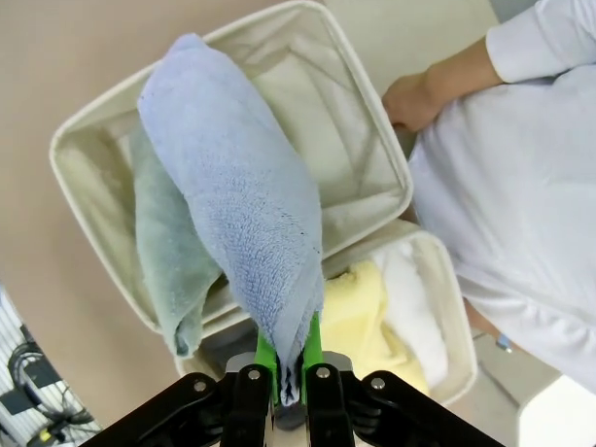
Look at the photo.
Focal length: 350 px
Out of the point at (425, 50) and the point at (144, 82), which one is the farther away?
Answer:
The point at (425, 50) is the more distant one.
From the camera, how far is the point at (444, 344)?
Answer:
Around 0.392 m.
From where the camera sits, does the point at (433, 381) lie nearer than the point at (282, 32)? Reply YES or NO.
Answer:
NO
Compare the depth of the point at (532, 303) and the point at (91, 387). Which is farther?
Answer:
My answer is the point at (91, 387).
